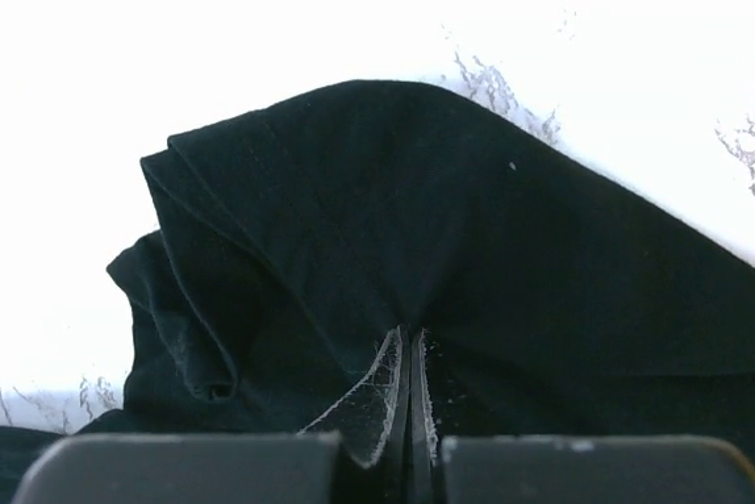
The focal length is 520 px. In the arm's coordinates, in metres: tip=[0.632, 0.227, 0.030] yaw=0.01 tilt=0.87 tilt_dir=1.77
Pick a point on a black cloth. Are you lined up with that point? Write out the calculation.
Black cloth: at (340, 215)
Spot straight below the gripper: (413, 343)
Gap right in the image ≈ -0.021 m
Gap up in the image ≈ 0.037 m
Image right, in the arm's axes = (cos(yaw), sin(yaw)) = (cos(0.01), sin(0.01)) = (1.000, 0.010)
Image up, in the arm's axes = (-sin(yaw), cos(yaw)) = (-0.010, 1.000)
Move = gap right * image right + gap up * image up = -0.021 * (1.000, 0.010) + 0.037 * (-0.010, 1.000) = (-0.021, 0.037) m
Goal = tip + move = (0.632, 0.227) + (-0.021, 0.037) = (0.611, 0.264) m
Length of the move = sqrt((-0.021)^2 + 0.037^2) = 0.043 m
Lined up (within 0.02 m)? 0.043 >= 0.02, so no
